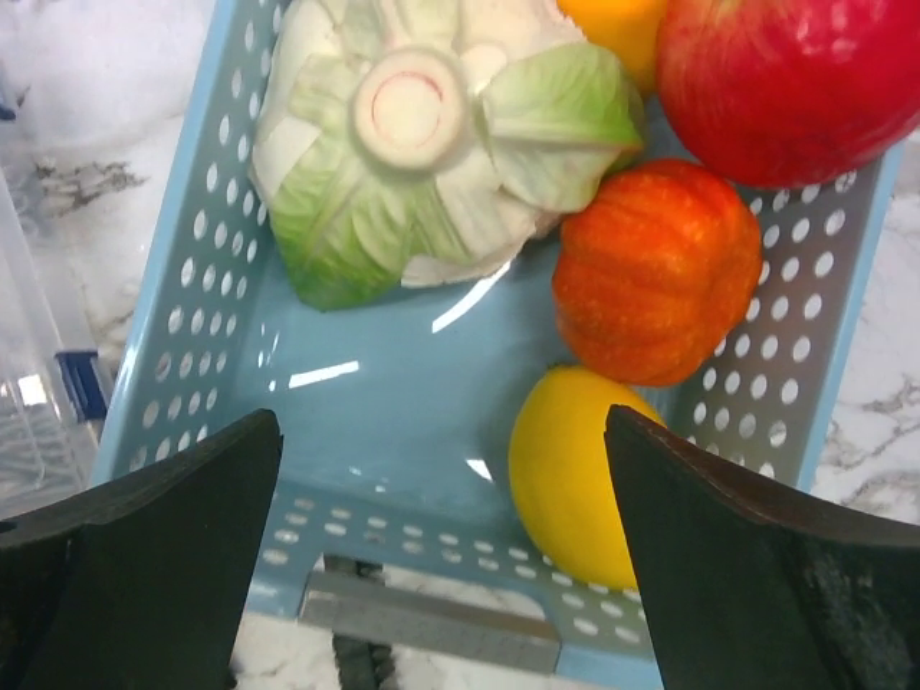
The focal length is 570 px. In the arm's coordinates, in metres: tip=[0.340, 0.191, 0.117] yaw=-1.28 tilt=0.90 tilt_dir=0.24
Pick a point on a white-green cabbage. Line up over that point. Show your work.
White-green cabbage: at (433, 130)
Spot straight below the gripper: (435, 398)
Gap right in the image ≈ -0.002 m
Gap up in the image ≈ 0.082 m
Image right, in the arm's axes = (cos(yaw), sin(yaw)) = (cos(-1.28), sin(-1.28)) = (0.287, -0.958)
Image up, in the arm's axes = (-sin(yaw), cos(yaw)) = (0.958, 0.287)
Move = gap right × image right + gap up × image up = -0.002 × (0.287, -0.958) + 0.082 × (0.958, 0.287) = (0.078, 0.025) m
Goal = tip + move = (0.340, 0.191) + (0.078, 0.025) = (0.418, 0.216) m
Distance to move = √(0.078² + 0.025²) = 0.082 m
Lined up to begin with (within 0.02 m)? 0.082 ≥ 0.02, so no
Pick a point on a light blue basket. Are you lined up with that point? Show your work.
Light blue basket: at (397, 396)
Spot straight below the gripper: (435, 398)
Gap right in the image ≈ -0.016 m
Gap up in the image ≈ 0.002 m
Image right, in the arm's axes = (cos(yaw), sin(yaw)) = (cos(-1.28), sin(-1.28)) = (0.287, -0.958)
Image up, in the arm's axes = (-sin(yaw), cos(yaw)) = (0.958, 0.287)
Move = gap right × image right + gap up × image up = -0.016 × (0.287, -0.958) + 0.002 × (0.958, 0.287) = (-0.003, 0.016) m
Goal = tip + move = (0.340, 0.191) + (-0.003, 0.016) = (0.337, 0.207) m
Distance to move = √((-0.003)² + 0.016²) = 0.016 m
Lined up (within 0.02 m)? 0.016 < 0.02, so yes
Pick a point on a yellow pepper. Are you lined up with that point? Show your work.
Yellow pepper: at (618, 25)
Spot straight below the gripper: (435, 398)
Gap right in the image ≈ 0.062 m
Gap up in the image ≈ 0.131 m
Image right, in the arm's axes = (cos(yaw), sin(yaw)) = (cos(-1.28), sin(-1.28)) = (0.287, -0.958)
Image up, in the arm's axes = (-sin(yaw), cos(yaw)) = (0.958, 0.287)
Move = gap right × image right + gap up × image up = 0.062 × (0.287, -0.958) + 0.131 × (0.958, 0.287) = (0.143, -0.022) m
Goal = tip + move = (0.340, 0.191) + (0.143, -0.022) = (0.483, 0.169) m
Distance to move = √(0.143² + (-0.022)²) = 0.145 m
Lined up (within 0.02 m)? 0.145 ≥ 0.02, so no
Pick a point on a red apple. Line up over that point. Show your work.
Red apple: at (784, 92)
Spot straight below the gripper: (435, 398)
Gap right in the image ≈ 0.090 m
Gap up in the image ≈ 0.086 m
Image right, in the arm's axes = (cos(yaw), sin(yaw)) = (cos(-1.28), sin(-1.28)) = (0.287, -0.958)
Image up, in the arm's axes = (-sin(yaw), cos(yaw)) = (0.958, 0.287)
Move = gap right × image right + gap up × image up = 0.090 × (0.287, -0.958) + 0.086 × (0.958, 0.287) = (0.108, -0.062) m
Goal = tip + move = (0.340, 0.191) + (0.108, -0.062) = (0.448, 0.129) m
Distance to move = √(0.108² + (-0.062)²) = 0.125 m
Lined up to begin with (within 0.02 m)? 0.125 ≥ 0.02, so no
